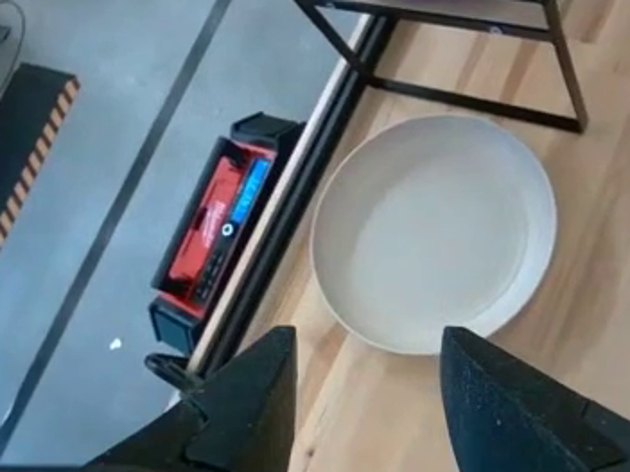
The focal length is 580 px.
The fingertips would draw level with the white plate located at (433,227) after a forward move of 14.5 inches.
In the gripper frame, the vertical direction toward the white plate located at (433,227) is down.
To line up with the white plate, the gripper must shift right.
